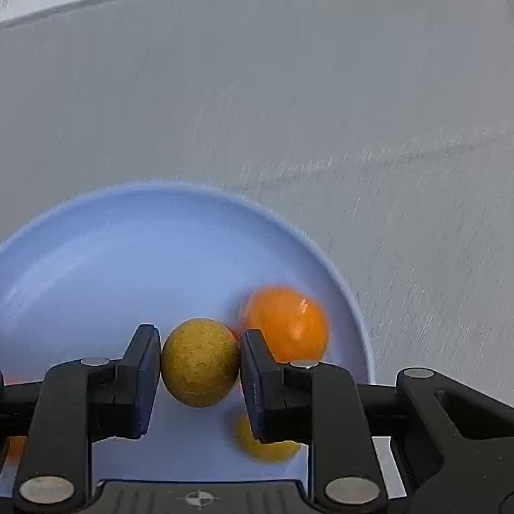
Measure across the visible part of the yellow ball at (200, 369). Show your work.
True size ~ 2.4 cm
Opposite edges: (200, 318), (200, 408)
Apparent size = 408 - 318 = 90 px
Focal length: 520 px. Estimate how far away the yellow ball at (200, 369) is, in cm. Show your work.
Distance = focal length * true size / apparent size = 520 * 2.4 / 90 = 13.9 cm
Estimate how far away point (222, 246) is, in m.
0.260
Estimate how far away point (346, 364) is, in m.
0.210
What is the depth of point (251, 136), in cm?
30.7
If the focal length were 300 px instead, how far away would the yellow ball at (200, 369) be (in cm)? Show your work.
Distance = focal length * true size / apparent size = 300 * 2.4 / 90 = 8.0 cm
